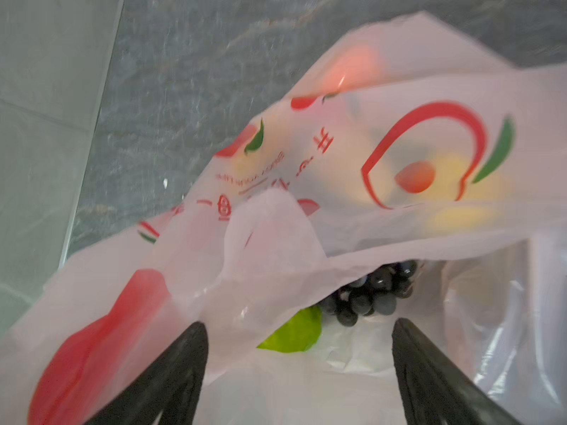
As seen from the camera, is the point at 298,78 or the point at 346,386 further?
the point at 298,78

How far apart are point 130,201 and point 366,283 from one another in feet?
1.089

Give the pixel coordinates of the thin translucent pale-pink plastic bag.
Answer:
(439,227)

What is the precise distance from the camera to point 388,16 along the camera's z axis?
0.817 feet

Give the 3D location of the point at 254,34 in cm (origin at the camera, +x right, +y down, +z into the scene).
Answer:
(-3.6, -21.5, 30.0)

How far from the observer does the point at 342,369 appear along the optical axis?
246 millimetres

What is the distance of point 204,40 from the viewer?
32.5cm

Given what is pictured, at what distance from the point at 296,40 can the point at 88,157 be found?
34.7 cm

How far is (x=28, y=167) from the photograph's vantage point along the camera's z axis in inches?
15.37

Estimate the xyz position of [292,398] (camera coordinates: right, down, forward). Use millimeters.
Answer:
(10, 184, 260)

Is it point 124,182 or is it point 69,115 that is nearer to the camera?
point 124,182

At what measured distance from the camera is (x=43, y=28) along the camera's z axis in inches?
14.49

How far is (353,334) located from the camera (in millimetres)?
244

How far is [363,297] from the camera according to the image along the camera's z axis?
0.179 metres

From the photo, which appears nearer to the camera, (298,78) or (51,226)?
(298,78)

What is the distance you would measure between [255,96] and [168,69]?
146mm

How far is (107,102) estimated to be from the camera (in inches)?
14.83

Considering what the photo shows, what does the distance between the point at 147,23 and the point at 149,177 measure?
0.221 meters
